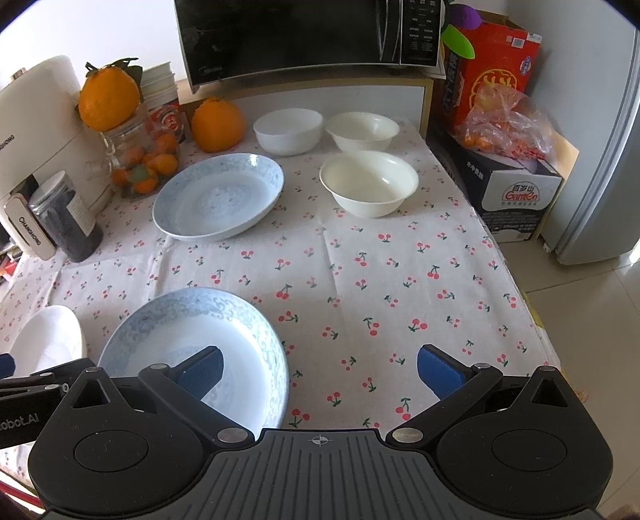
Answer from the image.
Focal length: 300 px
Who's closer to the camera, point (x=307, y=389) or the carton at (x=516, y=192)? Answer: Point (x=307, y=389) is closer.
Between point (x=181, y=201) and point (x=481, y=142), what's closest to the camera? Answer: It looks like point (x=181, y=201) is nearer.
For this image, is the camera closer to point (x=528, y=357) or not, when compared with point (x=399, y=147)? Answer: Yes.
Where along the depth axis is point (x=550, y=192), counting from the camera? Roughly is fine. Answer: Its depth is about 23 inches.
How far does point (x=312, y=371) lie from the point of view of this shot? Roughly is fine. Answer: About 9 inches from the camera.
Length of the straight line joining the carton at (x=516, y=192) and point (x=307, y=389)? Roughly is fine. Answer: Roughly 26 inches.
